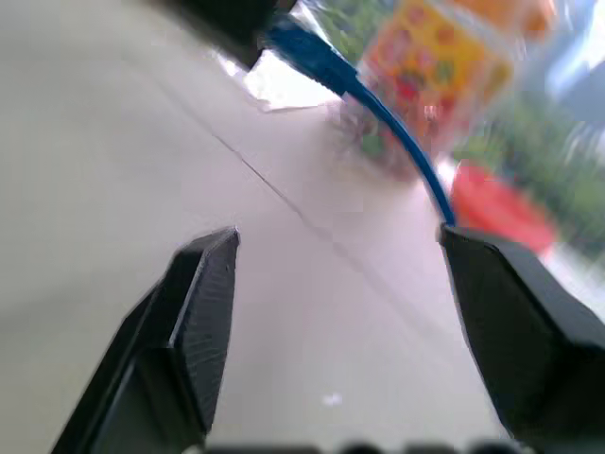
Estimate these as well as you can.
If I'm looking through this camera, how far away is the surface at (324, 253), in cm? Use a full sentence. The surface at (324, 253) sits 26.7 cm from the camera.
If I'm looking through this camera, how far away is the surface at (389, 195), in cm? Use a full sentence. The surface at (389, 195) sits 38.9 cm from the camera.
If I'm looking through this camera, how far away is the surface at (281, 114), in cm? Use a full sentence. The surface at (281, 114) sits 41.2 cm from the camera.
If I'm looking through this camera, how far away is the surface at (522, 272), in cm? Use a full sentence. The surface at (522, 272) sits 6.9 cm from the camera.
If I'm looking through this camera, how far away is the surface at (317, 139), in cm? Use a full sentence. The surface at (317, 139) sits 40.7 cm from the camera.
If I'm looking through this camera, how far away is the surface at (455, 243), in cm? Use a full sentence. The surface at (455, 243) sits 9.3 cm from the camera.
